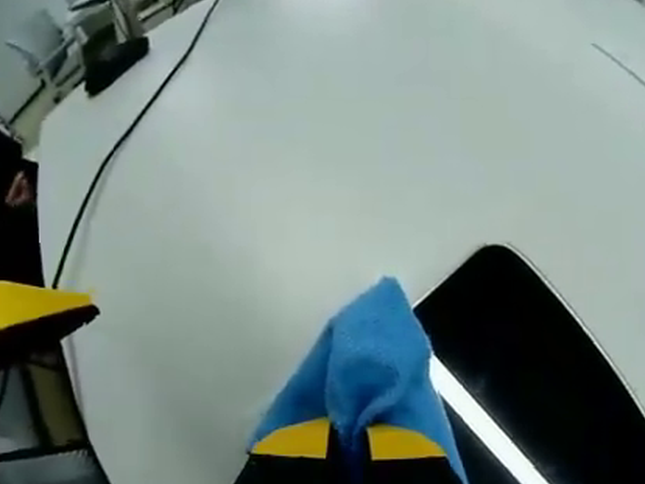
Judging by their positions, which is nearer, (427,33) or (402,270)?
(402,270)

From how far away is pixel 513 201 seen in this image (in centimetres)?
16.0

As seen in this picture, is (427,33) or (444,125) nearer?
(444,125)

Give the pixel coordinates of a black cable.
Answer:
(128, 129)

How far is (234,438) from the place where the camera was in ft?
0.426

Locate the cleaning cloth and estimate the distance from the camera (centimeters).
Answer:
(360,369), 10.4 centimeters

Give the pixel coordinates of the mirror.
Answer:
(547, 392)

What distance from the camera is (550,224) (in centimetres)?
15.1

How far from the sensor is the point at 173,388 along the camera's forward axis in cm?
14.5

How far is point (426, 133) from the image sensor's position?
18.9 centimetres

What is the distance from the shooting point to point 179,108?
0.246 meters

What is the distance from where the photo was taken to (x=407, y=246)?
158 millimetres

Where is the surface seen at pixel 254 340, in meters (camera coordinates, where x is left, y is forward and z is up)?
(0.033, 0.150, -0.046)

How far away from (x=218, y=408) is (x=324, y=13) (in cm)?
35.9

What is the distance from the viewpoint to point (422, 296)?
0.475ft

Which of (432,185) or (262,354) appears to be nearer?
(262,354)

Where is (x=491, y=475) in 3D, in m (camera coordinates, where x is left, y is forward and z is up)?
(-0.073, 0.101, -0.099)

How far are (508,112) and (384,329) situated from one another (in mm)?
180

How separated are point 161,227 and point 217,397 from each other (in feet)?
0.362

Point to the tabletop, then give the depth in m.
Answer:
(438, 97), 0.203 m

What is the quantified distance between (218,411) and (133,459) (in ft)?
0.220
